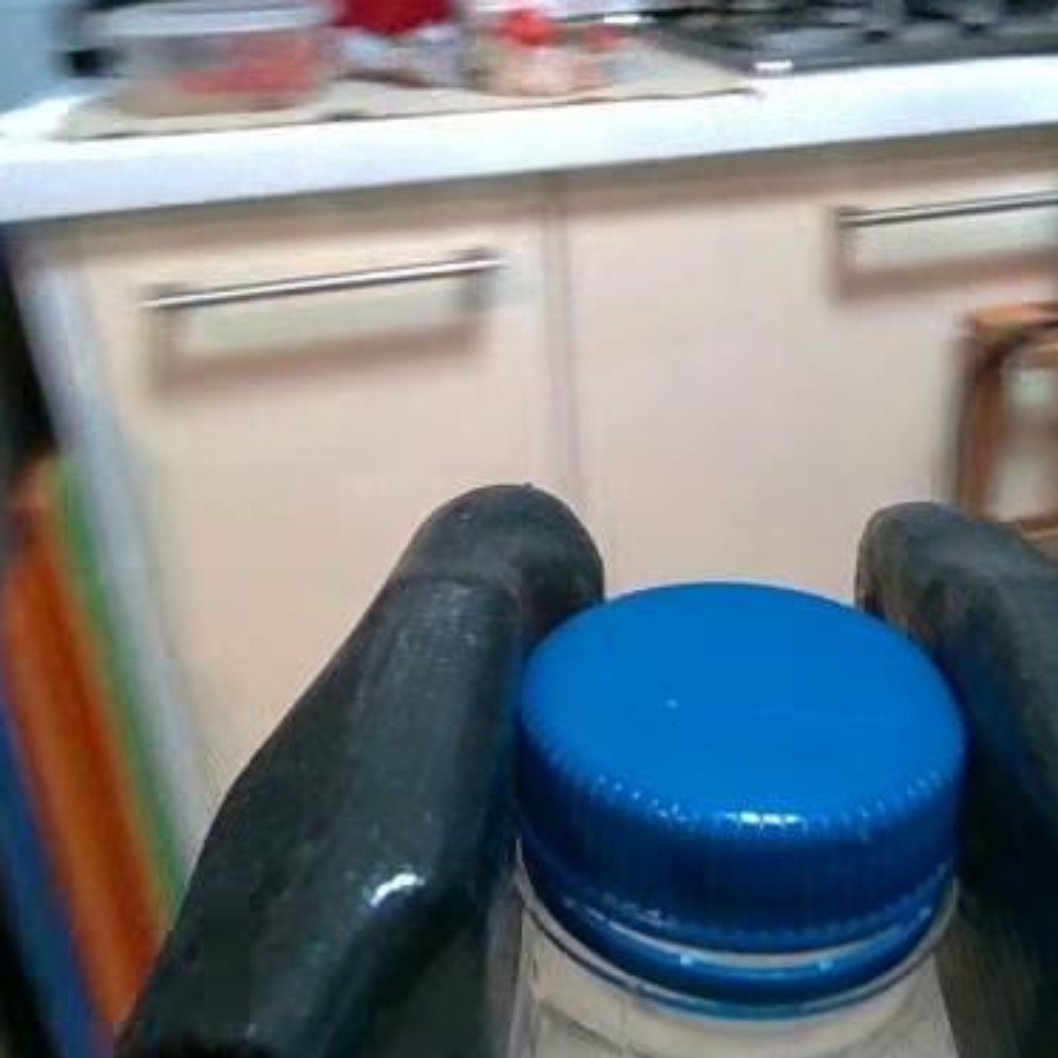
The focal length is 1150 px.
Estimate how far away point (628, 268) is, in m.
0.744
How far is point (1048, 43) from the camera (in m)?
0.799
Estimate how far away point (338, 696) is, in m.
0.068
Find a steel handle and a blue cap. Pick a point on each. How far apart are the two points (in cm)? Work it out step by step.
Steel handle: pixel (472, 262), depth ≈ 69.5 cm
Blue cap: pixel (741, 755), depth ≈ 6.7 cm
Difference in the image plane ≈ 15.5 cm
Depth difference = 69.5 - 6.7 = 62.8 cm
Total distance = √(difference in the image plane² + depth difference²) = √(15.5² + 62.8²) = 64.7 cm
